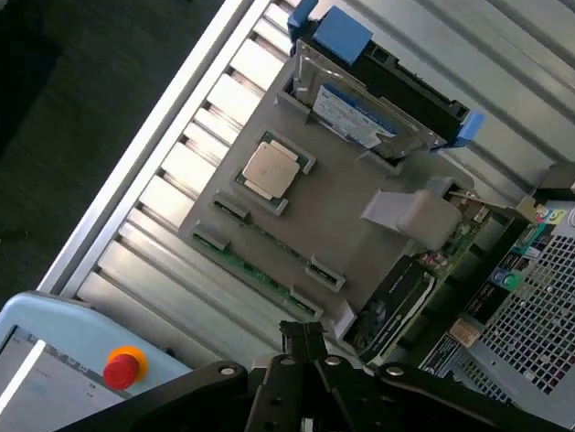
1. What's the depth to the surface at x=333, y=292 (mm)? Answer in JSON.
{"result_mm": 357}
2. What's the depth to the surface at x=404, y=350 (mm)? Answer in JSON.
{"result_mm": 370}
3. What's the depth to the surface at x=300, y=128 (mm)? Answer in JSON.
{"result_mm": 345}
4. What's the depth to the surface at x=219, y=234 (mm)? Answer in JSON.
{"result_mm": 354}
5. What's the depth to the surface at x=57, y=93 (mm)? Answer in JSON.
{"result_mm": 1194}
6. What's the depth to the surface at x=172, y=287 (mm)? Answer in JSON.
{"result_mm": 364}
